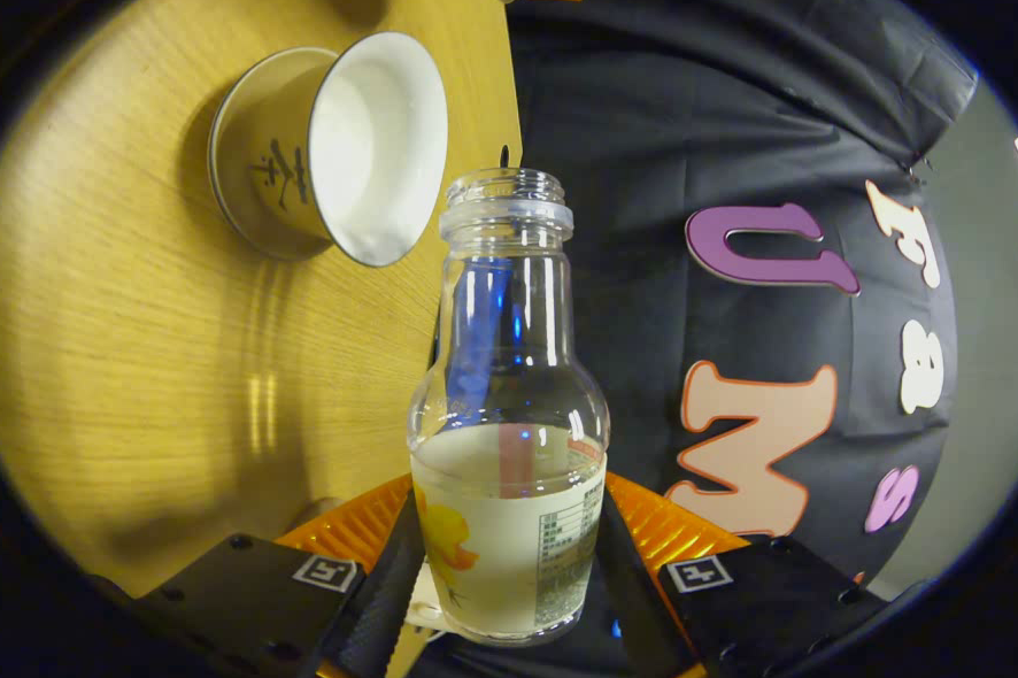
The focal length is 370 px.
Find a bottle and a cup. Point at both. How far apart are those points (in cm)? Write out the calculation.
Bottle: pixel (509, 411), depth ≈ 9.2 cm
Cup: pixel (300, 155), depth ≈ 8.8 cm
Gap in the image plane ≈ 10.7 cm
Depth gap = 9.2 − 8.8 = 0.4 cm
Distance = √(gap in the image plane² + depth gap²) = √(10.7² + 0.4²) = 10.7 cm
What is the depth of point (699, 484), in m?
0.486
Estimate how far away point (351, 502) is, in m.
0.103
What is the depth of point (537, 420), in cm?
9.2
